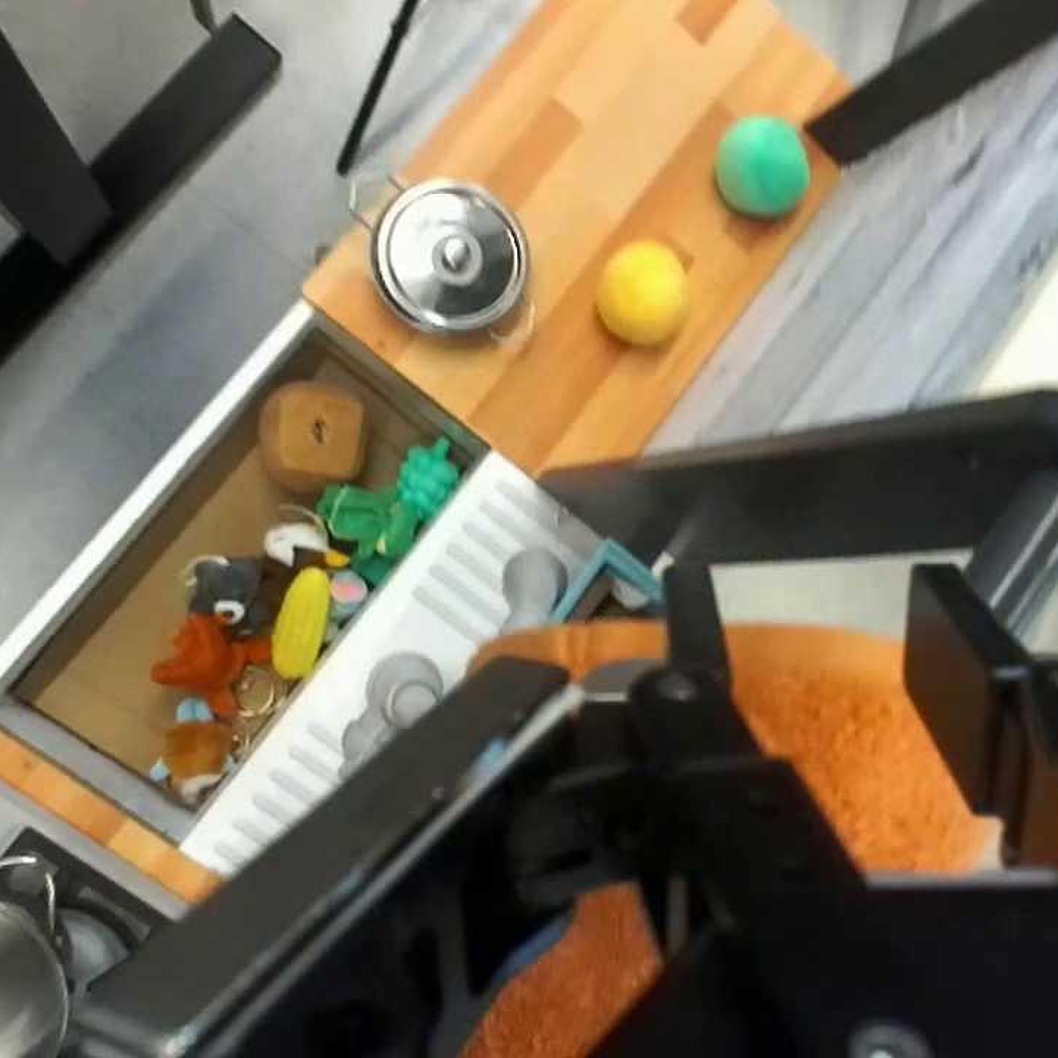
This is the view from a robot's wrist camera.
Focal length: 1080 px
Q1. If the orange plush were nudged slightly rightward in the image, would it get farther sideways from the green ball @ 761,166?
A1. no

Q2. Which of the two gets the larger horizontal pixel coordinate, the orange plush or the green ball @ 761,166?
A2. the green ball

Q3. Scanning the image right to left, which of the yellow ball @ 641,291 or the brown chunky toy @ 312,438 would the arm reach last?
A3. the brown chunky toy

